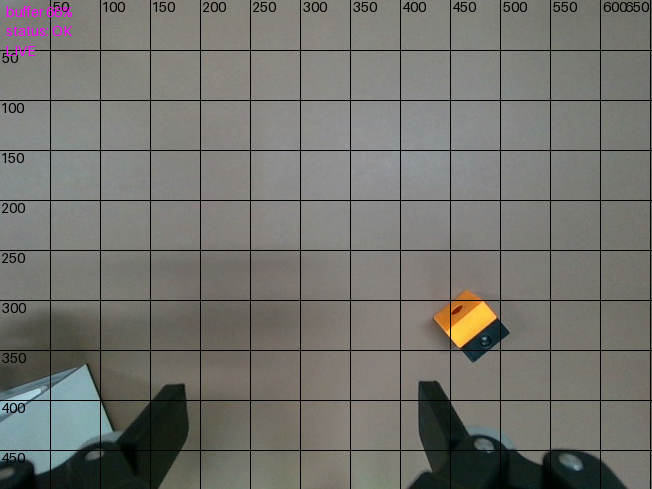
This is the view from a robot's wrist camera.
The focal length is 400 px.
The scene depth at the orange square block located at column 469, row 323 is fifty-seven centimetres.
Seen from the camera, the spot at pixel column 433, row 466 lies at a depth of thirteen centimetres.
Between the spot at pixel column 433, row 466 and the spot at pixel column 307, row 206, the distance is fifty-two centimetres.
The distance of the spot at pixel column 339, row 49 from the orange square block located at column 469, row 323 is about forty-five centimetres.
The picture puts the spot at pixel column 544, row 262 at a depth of sixty-three centimetres.
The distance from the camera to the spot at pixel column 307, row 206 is sixty-two centimetres.
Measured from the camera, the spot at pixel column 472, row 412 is sixty-six centimetres away.
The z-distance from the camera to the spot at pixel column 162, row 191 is sixty-two centimetres.
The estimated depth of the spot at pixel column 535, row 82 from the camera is fifty-nine centimetres.
